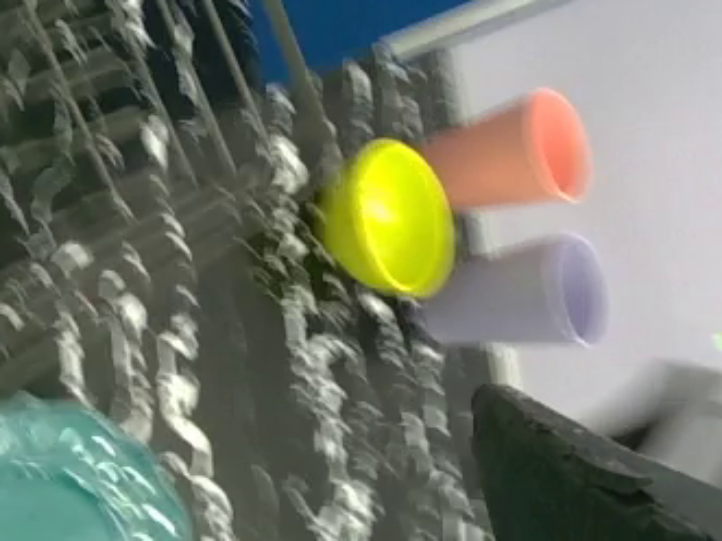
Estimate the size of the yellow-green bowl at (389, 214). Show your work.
Physical span ≈ 11.7 cm
Opposite edges: (340, 170), (448, 278)
Span in the image = √((448 - 340)² + (278 - 170)²) = 153 px
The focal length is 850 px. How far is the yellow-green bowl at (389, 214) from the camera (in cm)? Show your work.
Distance = focal length · physical span / span in the image = 850 · 11.7 / 153 = 65.0 cm
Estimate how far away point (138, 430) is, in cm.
49.3
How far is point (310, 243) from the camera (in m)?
0.627
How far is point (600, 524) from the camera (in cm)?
10.1
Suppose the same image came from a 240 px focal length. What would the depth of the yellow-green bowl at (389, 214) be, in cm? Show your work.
Distance = focal length · physical span / span in the image = 240 · 11.7 / 153 = 18.4 cm
